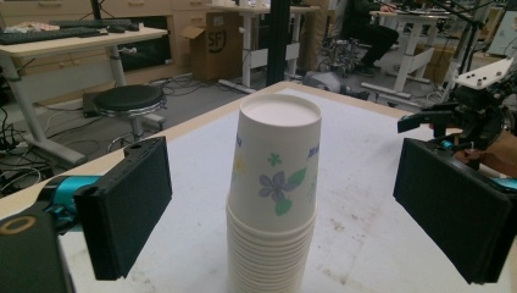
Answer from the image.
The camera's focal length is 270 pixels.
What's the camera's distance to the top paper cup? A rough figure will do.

7 inches

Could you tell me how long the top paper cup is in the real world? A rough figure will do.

4 inches

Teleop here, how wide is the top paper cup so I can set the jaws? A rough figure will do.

2 inches

